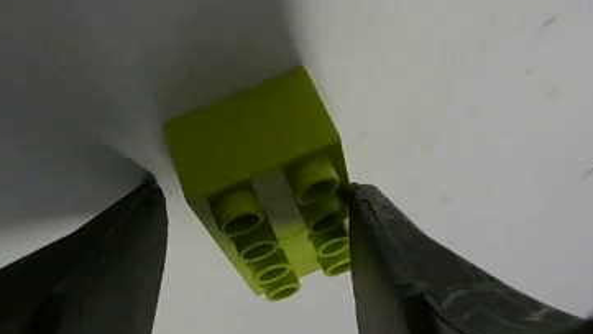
### left/right distance from the fingertips to the lime green lego at (x=258, y=155)
Answer in cm.
0.2 right

### distance camera the lime green lego at (x=258, y=155)
Answer in cm. Number only.
12.5

